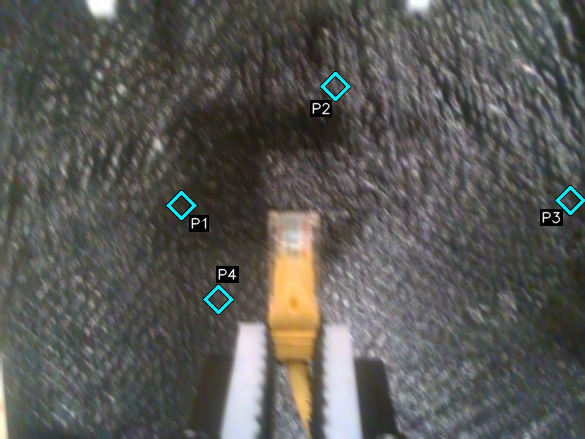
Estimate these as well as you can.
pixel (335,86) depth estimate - 42.0 cm
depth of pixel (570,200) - 42.4 cm
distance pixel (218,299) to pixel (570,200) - 27.6 cm
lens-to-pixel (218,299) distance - 41.7 cm
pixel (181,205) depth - 41.6 cm
